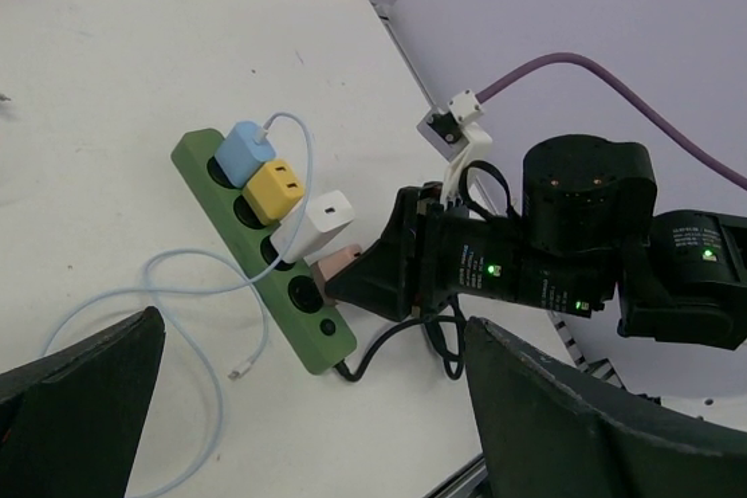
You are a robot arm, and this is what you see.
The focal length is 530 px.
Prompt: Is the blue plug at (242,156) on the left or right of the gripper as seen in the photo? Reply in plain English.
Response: The lateral correction needed for the blue plug at (242,156) is to the left.

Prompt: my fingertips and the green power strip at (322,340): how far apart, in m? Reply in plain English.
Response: The straight-line distance between the gripper tips and the green power strip at (322,340) is 0.314 m.

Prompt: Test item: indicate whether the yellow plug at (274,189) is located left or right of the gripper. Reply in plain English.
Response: The yellow plug at (274,189) is positioned to the gripper's left.

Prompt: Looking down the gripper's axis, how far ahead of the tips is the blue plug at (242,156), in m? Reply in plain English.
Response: The approach depth from the fingertips to the blue plug at (242,156) is about 0.280 m.

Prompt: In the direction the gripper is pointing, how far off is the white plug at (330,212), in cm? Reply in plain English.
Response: Ignoring sideways offset, the white plug at (330,212) is ahead of the fingertips along the gripper's pointing direction by 23.7 cm.

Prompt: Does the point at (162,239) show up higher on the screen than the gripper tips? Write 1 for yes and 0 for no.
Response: 1.

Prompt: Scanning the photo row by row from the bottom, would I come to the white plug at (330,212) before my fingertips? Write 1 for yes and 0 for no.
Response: 0.

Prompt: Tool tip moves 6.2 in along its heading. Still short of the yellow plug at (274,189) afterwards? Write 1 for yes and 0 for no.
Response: 1

